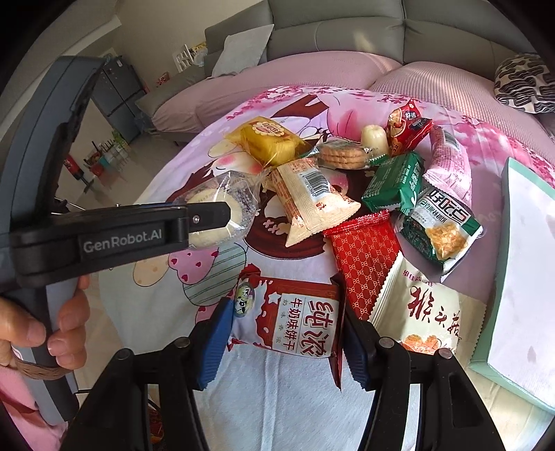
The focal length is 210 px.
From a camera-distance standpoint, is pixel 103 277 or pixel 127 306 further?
pixel 103 277

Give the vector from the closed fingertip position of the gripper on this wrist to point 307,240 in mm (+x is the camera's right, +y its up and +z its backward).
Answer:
(22, 40, -57)

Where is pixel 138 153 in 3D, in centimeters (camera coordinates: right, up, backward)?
(-225.9, 144.8, -258.5)

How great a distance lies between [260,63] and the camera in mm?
903

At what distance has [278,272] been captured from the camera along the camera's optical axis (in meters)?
0.18

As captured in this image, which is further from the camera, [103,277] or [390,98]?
[390,98]

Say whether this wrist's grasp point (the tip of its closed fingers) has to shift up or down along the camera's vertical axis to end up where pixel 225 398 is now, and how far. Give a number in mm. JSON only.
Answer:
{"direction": "down", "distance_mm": 83}

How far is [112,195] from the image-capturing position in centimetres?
223.4

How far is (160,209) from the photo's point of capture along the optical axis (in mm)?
73

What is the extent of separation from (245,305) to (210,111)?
0.93m

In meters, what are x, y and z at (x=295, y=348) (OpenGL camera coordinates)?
(0.007, -0.051, -0.097)

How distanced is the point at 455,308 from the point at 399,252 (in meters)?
0.06

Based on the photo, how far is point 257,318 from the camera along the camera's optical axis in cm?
10.8

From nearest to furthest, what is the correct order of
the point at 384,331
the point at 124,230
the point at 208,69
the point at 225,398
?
the point at 124,230 → the point at 384,331 → the point at 225,398 → the point at 208,69

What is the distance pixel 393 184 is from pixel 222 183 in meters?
0.13

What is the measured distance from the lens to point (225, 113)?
70.6cm

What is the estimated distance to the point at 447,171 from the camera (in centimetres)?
13.1

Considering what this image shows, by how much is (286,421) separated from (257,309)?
0.296ft

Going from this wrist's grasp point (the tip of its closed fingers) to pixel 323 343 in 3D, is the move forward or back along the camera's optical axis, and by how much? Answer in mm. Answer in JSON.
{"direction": "back", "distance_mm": 35}

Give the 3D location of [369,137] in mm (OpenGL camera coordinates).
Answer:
(95, 116, -195)

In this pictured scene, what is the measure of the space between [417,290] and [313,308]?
6.9 centimetres

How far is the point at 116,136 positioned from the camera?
8.399 feet

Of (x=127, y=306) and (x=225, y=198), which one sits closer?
(x=225, y=198)

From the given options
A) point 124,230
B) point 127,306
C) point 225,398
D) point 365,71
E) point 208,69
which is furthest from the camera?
point 208,69

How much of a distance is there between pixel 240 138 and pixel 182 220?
19.9 centimetres

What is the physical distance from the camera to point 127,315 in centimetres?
19.9

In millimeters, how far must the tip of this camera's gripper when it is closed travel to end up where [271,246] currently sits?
74
